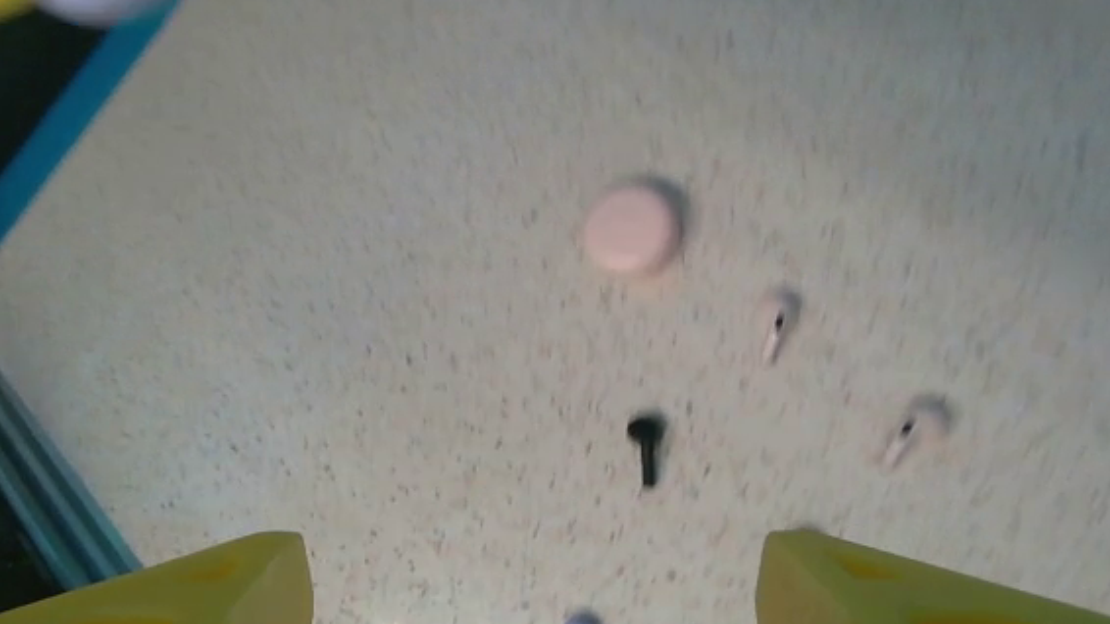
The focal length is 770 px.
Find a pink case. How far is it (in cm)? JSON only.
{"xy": [632, 226], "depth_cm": 37.8}
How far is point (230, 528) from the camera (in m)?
0.432
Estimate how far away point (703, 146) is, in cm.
39.8
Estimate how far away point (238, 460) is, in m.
0.445
